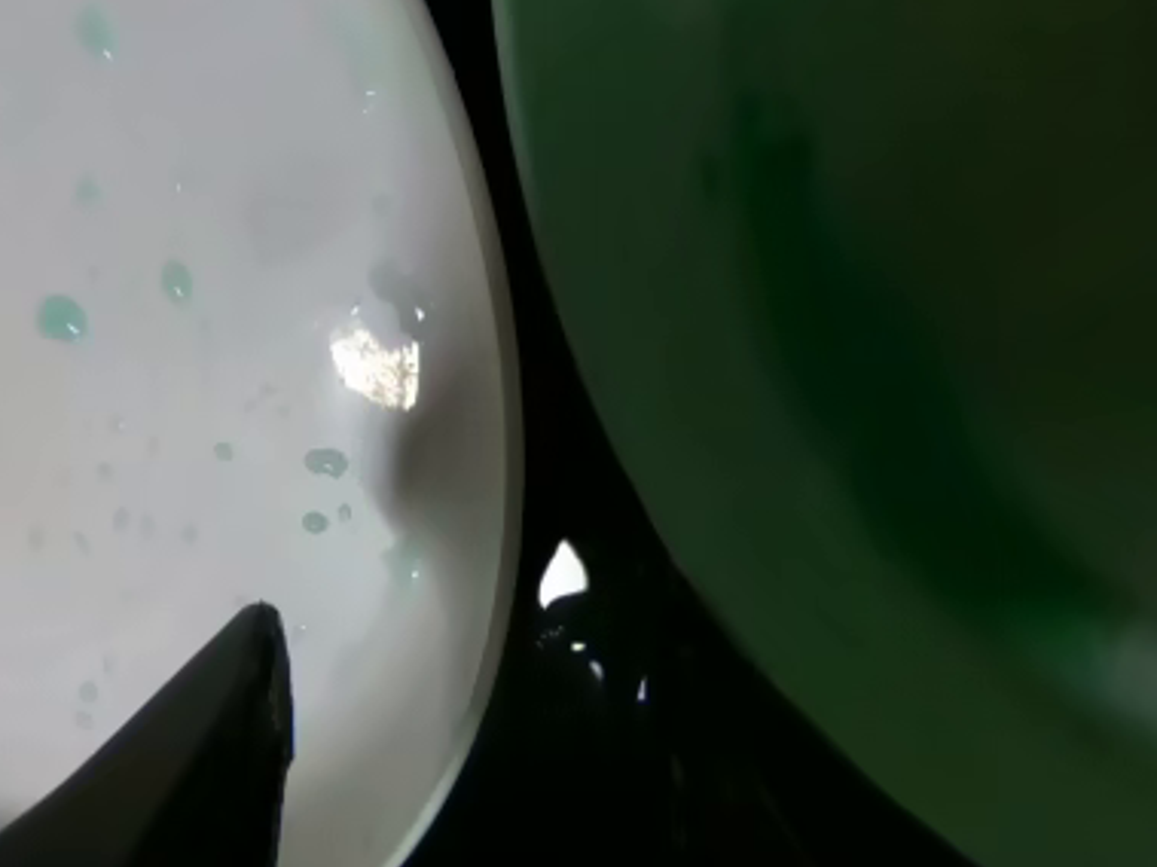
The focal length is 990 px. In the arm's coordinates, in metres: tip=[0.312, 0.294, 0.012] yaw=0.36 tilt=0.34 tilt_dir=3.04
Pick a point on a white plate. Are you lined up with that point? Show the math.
White plate: pixel (44, 53)
Where the gripper would land: (468, 652)
Error right in the picture: about -0.047 m
Error up in the picture: about 0.058 m
Picture right, in the arm's axes = (cos(yaw), sin(yaw)) = (cos(0.36), sin(0.36)) = (0.936, 0.352)
Picture up, in the arm's axes = (-sin(yaw), cos(yaw)) = (-0.352, 0.936)
Move = error right * picture right + error up * picture up = -0.047 * (0.936, 0.352) + 0.058 * (-0.352, 0.936) = (-0.064, 0.038) m
Goal = tip + move = (0.312, 0.294) + (-0.064, 0.038) = (0.248, 0.332) m
Length of the move = sqrt((-0.064)^2 + 0.038^2) = 0.074 m
Lined up (within 0.02 m)? 0.074 >= 0.02, so no
